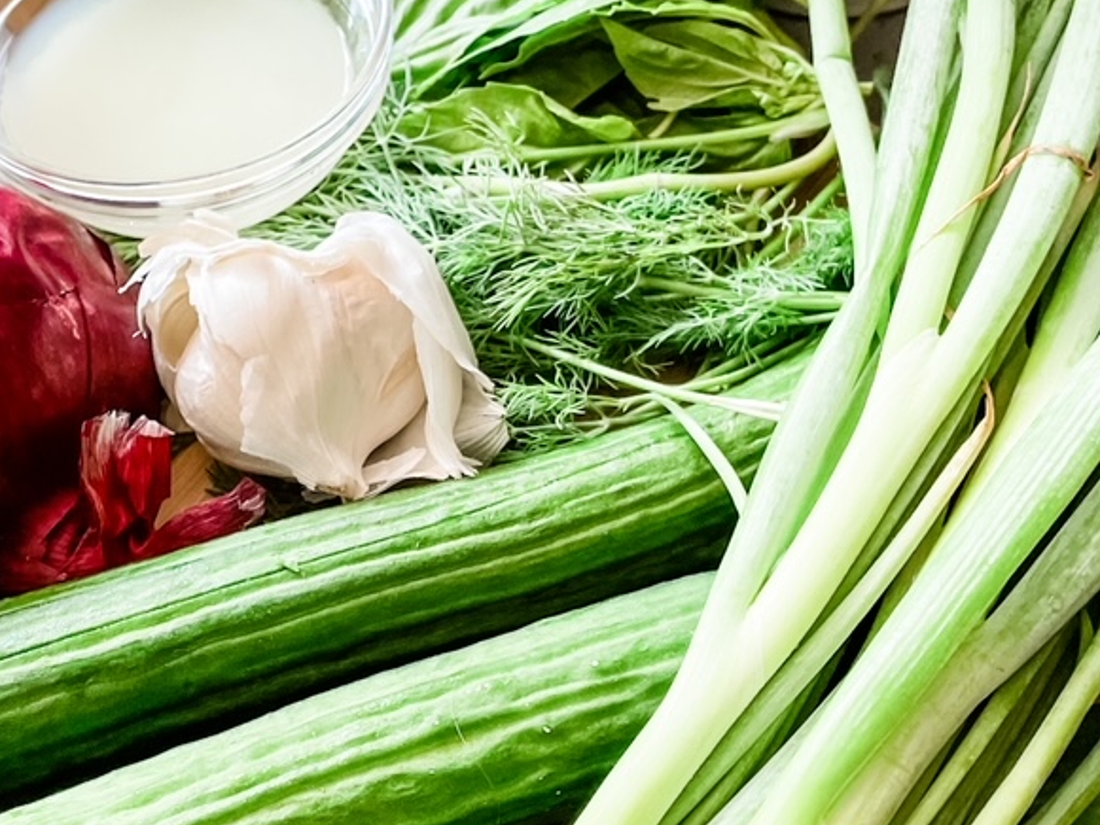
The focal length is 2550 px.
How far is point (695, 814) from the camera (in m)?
0.406
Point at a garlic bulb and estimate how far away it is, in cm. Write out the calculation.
Pixel: (317, 352)
Edges: (139, 280), (506, 436)
Apparent span = sqrt((506 - 139)^2 + (436 - 280)^2) = 399 px
True span ≈ 7.1 cm
Depth = focal length * true span / apparent span = 2550 * 7.1 / 399 = 45.4 cm
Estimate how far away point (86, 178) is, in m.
0.477
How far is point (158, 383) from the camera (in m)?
0.468
